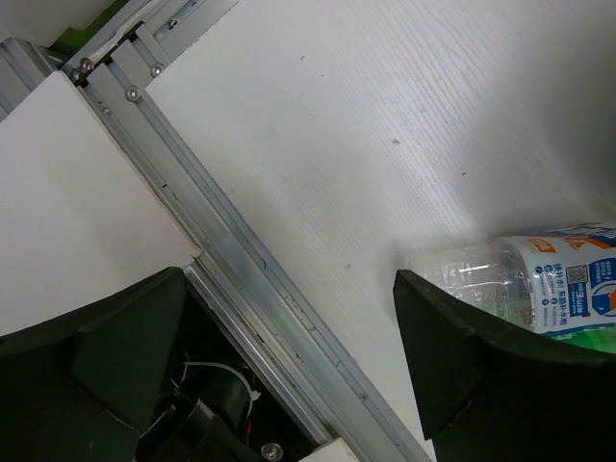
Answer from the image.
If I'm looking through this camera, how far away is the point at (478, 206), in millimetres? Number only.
289
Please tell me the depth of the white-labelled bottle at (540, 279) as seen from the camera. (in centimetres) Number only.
23.4
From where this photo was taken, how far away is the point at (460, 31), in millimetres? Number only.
266
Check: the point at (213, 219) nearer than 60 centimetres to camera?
Yes
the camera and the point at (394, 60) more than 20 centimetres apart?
Yes
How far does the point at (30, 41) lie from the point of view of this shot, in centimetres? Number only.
31.8
